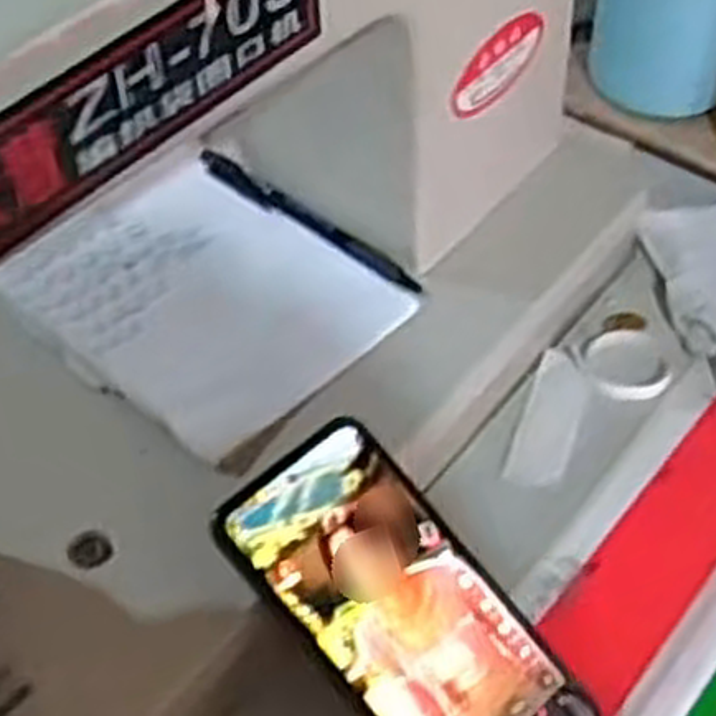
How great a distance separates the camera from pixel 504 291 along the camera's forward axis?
1.958 feet

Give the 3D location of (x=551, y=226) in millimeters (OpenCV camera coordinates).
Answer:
(95, -64, 622)

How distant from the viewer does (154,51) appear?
1.299 feet

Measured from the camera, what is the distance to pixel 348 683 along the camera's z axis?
1.587ft

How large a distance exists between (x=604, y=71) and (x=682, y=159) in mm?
70

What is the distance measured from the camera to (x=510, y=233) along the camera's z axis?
0.61m

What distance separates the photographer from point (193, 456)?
0.54m

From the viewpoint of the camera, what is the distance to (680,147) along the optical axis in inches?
28.92

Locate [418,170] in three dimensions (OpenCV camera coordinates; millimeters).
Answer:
(27, -82, 564)

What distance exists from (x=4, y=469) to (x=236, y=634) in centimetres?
12.1

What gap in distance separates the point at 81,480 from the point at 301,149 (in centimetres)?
18.9

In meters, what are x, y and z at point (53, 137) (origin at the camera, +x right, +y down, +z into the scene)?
(-0.087, -0.063, 0.379)

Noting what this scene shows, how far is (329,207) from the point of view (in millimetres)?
615

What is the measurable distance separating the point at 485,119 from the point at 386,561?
0.677 ft

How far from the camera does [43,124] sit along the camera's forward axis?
374 millimetres

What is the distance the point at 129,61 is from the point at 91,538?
207 mm

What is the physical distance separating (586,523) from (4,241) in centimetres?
30.6

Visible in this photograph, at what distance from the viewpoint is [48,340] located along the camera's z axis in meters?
0.58
